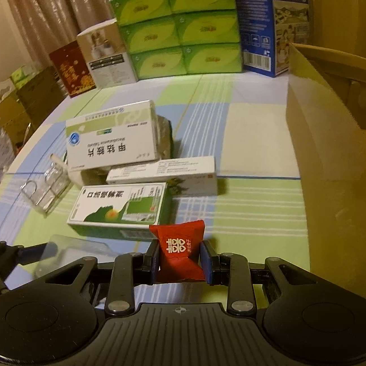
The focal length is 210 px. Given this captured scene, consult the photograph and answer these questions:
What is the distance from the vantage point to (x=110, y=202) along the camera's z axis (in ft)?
0.726

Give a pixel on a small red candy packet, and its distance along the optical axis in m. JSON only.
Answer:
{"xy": [180, 251], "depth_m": 0.129}

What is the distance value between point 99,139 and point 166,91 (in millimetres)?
245

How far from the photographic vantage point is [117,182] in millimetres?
238

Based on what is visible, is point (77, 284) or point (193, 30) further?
point (193, 30)

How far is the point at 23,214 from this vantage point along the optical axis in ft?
0.929

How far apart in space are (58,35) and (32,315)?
1841 mm

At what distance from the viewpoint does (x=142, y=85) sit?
1.574 feet

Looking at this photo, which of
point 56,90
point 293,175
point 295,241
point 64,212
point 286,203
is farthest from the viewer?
point 56,90

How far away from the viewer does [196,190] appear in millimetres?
235

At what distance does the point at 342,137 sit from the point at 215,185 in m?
0.143

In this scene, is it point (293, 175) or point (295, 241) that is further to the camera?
point (293, 175)

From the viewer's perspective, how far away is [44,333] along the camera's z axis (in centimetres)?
3.6

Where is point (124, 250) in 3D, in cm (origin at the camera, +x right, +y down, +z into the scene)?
(-6.3, 7.3, 21.4)

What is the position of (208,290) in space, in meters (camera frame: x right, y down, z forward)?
(0.024, 0.097, 0.172)

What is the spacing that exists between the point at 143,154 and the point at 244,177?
0.122 m

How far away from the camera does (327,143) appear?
134mm

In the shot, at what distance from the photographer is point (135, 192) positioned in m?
0.224

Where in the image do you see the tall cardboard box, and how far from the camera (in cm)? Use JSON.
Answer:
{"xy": [350, 175], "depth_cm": 9.9}
